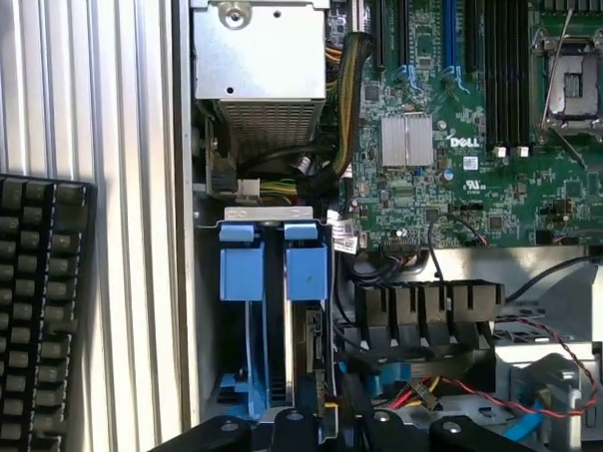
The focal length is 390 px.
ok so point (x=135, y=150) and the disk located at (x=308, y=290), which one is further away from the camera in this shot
point (x=135, y=150)
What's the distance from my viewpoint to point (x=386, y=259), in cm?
about 33.6 centimetres
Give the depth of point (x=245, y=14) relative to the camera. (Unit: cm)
about 18.6 centimetres
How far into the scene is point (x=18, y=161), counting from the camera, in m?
about 0.336 metres
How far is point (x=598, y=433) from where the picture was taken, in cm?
about 26.6 centimetres
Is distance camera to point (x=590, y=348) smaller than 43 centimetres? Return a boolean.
true
